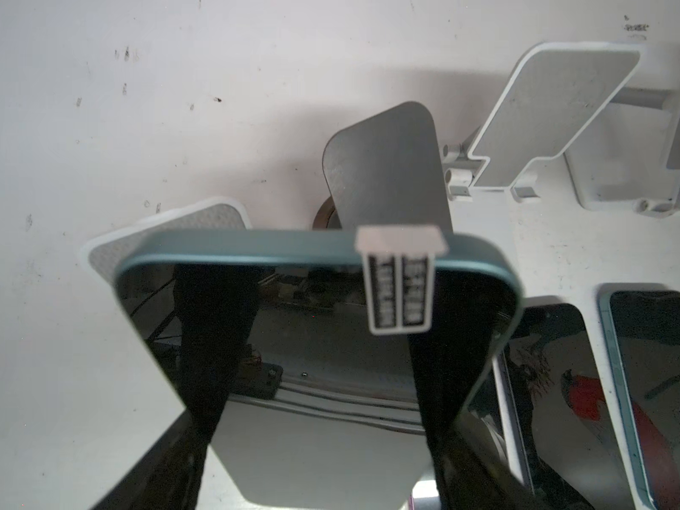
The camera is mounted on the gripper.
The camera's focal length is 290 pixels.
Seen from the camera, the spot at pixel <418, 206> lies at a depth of 17 centimetres.
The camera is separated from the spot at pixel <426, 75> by 29 centimetres.
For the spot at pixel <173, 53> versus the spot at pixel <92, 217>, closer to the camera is the spot at pixel <92, 217>.
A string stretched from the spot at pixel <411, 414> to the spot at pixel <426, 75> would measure 30 centimetres.
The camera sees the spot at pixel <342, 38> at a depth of 29 centimetres.
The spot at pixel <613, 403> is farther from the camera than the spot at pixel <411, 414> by 15 centimetres.
